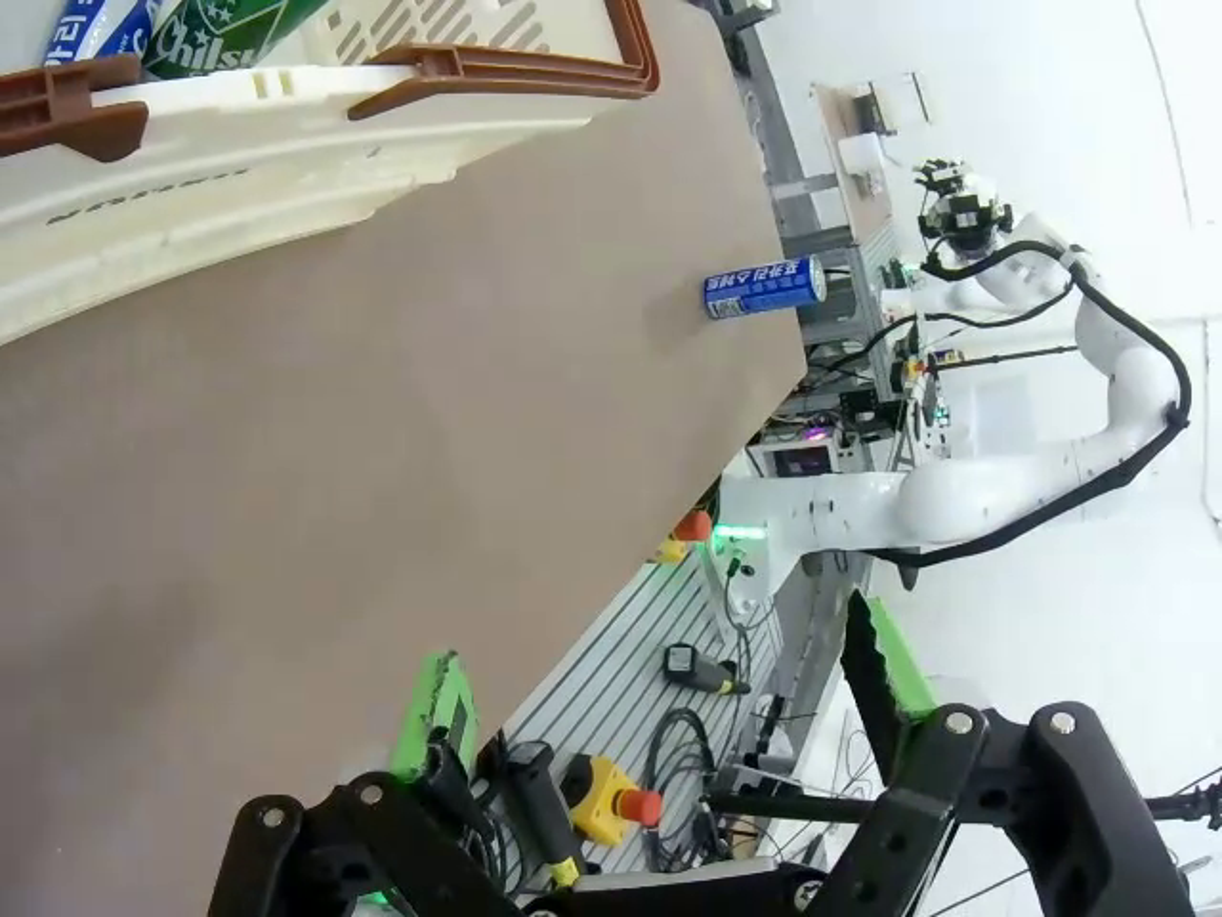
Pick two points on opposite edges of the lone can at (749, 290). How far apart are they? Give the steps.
True size ≈ 13.3 cm
Endpoints: (704, 297), (823, 279)
Apparent size = √((823 − 704)² + (297 − 279)²) = 120 px
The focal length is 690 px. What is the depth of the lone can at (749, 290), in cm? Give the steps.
Distance = focal length × true size ÷ apparent size = 690 × 13.3 ÷ 120 = 76.5 cm
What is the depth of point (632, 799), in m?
0.674
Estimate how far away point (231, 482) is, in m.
0.303
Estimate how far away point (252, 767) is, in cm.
29.4
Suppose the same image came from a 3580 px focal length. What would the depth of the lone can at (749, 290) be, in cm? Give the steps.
Distance = focal length × true size ÷ apparent size = 3580 × 13.3 ÷ 120 = 396.8 cm
